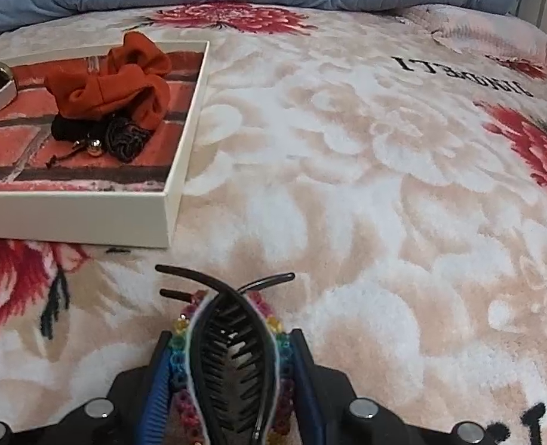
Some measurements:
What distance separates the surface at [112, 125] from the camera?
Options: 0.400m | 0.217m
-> 0.217m
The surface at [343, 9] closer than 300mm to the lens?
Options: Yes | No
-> No
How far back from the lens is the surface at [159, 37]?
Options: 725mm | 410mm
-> 410mm
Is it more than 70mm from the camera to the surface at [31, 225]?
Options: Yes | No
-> Yes
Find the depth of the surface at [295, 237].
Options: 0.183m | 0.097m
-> 0.183m
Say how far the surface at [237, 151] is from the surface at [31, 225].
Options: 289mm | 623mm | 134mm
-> 134mm
